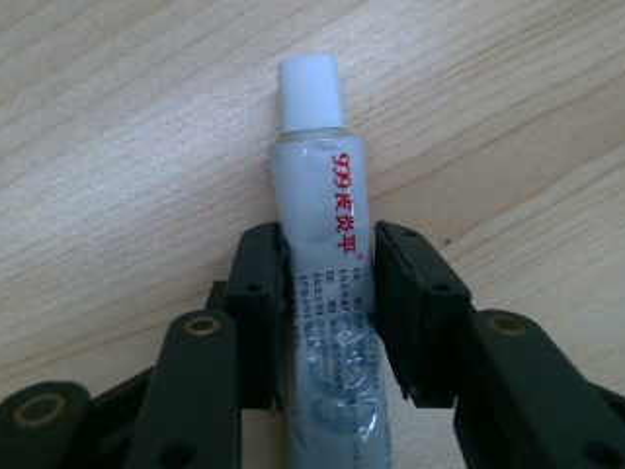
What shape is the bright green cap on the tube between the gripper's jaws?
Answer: The cap is not green; it is a white, roughly cylindrical cap.
Would the spot at pixel 465,202 be farther from the viewpoint than the white-capped tube at 331,294? Yes or no?
Answer: Yes.
What's the distance between the spot at pixel 479,274 and the white-capped tube at 331,294? Answer in centimeters. Leave out the unit.
Answer: 5.5
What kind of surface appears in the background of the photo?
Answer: It is a light-coloured surface with a wood grain.
What distance separates the spot at pixel 303,198 from the camera? Answer in centimeters. Leave out the unit.
Answer: 8.3
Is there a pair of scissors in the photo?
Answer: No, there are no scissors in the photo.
Estimate the distance between the camera and the spot at pixel 401,186. Answer in centimeters. Leave out the unit.
Answer: 11.5
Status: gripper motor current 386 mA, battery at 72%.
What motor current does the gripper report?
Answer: 386 mA
